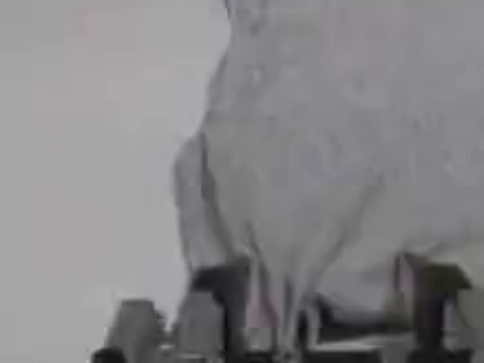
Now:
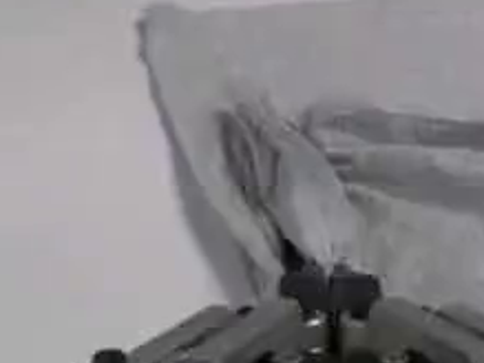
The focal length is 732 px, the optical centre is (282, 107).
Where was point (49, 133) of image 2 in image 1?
[117, 53]
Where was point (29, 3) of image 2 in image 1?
out of view
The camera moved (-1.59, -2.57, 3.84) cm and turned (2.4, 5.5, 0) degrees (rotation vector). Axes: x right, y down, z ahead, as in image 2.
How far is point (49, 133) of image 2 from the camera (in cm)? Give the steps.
Match in image 1: (117, 53)
Lens distortion: small
With the camera's turn undone = (117, 53) rotated by (-2.4, -5.5, 0) degrees = (42, 83)
Shift in y = 83 − 133 = -50 px
Pixels from centre = 83 − 107 = -24 px
Depth = (focal length × move down − pixels from centre × move ahead) ÷ shift = (732 × (-2.57) − (-24) × 3.84) ÷ (-50) = (-1881.24 − (-92.16)) ÷ (-50) = -1789.08 ÷ (-50) = 35.8 cm
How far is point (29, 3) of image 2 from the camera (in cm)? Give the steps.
Match in image 1: out of view, so can't triangulate
Depth ≈ 53.3 cm
